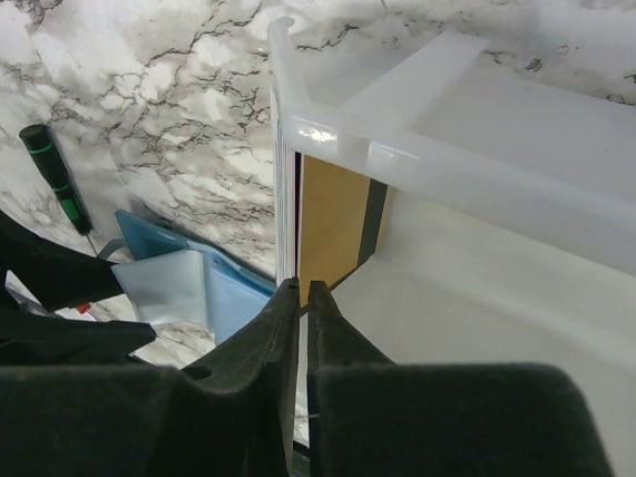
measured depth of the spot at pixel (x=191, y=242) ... 28.9 centimeters
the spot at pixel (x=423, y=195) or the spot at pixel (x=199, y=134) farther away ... The spot at pixel (x=199, y=134)
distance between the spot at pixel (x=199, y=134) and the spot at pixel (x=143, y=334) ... 15.4 centimeters
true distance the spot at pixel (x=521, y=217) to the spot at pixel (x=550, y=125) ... 4.6 centimeters
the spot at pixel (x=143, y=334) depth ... 30.4 centimeters
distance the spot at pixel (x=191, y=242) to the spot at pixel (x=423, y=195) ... 22.9 centimeters
